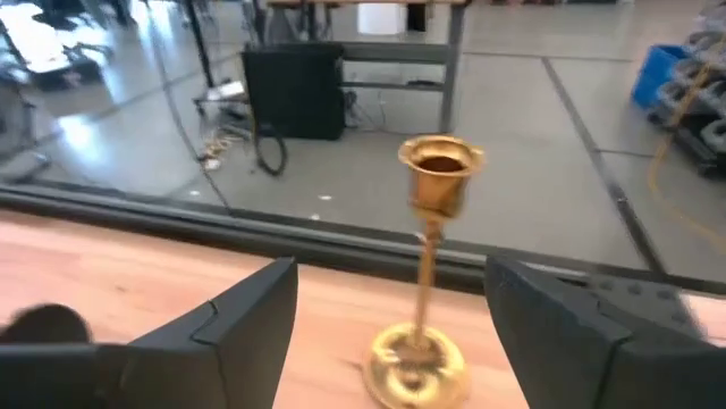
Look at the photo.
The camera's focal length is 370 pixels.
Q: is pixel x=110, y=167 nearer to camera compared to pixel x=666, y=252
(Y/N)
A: N.
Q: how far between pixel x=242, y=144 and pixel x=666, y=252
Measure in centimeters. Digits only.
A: 242
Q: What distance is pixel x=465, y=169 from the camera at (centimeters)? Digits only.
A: 15
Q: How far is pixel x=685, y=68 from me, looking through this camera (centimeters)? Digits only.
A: 241
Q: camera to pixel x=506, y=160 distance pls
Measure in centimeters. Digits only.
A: 228
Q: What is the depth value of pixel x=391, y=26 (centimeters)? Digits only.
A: 278
